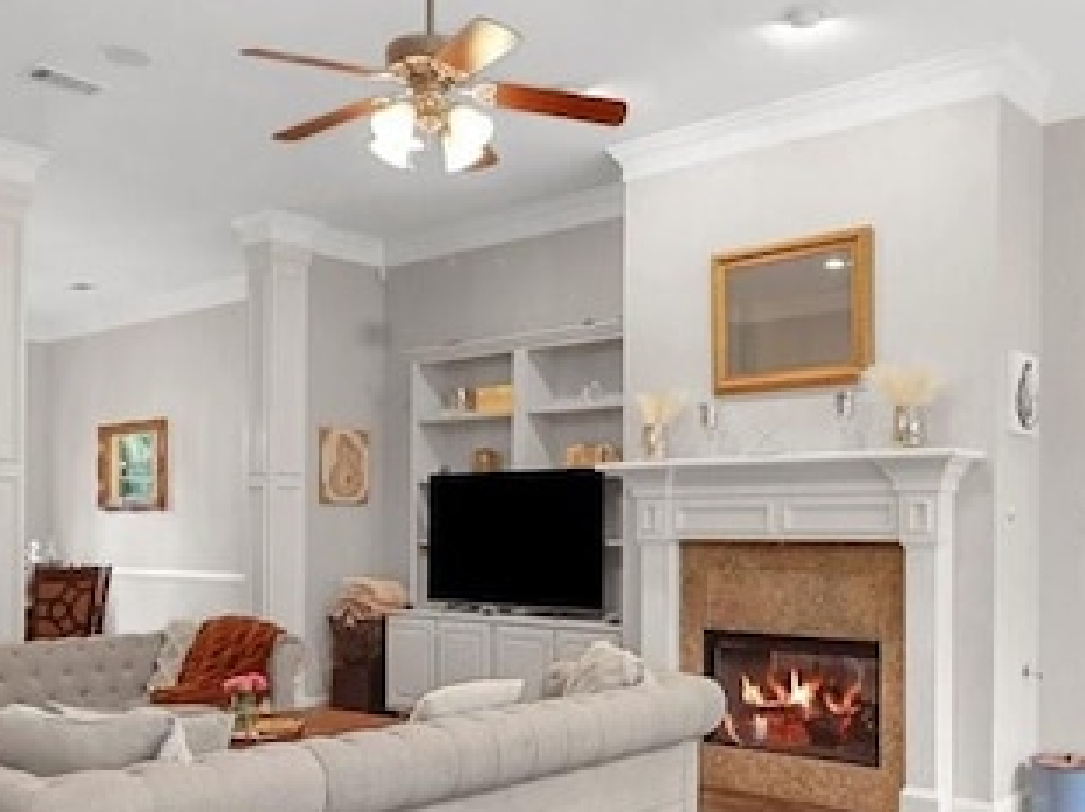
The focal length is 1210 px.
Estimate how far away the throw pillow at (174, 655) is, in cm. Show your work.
Opposite edges: (186, 618), (155, 692)
Physical span: about 41.1 cm
Span in pixels = sqrt((186 - 155)^2 + (692 - 618)^2) = 80 px
Depth = focal length * physical span / span in pixels = 1210 * 41.1 / 80 = 621.6 cm
